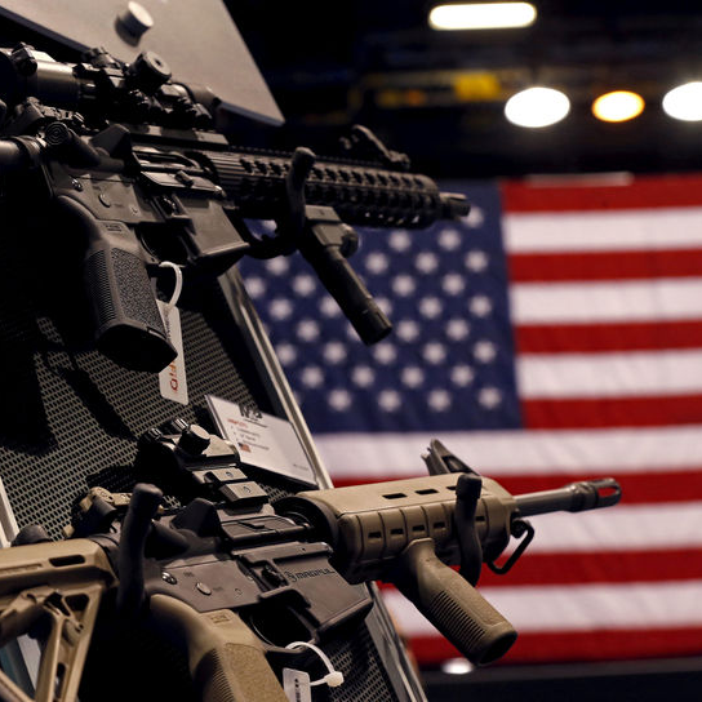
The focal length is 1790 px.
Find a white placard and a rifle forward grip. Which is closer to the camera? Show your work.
White placard: at (262, 440), depth: about 129.5 cm
Rifle forward grip: at (453, 605), depth: about 113.8 cm
Depths: 113.8 < 129.5
Closer: rifle forward grip
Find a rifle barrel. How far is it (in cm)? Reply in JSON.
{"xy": [571, 497], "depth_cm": 138.5}
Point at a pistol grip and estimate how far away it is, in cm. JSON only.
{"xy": [120, 293], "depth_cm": 108.4}
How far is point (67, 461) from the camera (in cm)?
111.5
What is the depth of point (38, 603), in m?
0.91
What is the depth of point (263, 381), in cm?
138.2
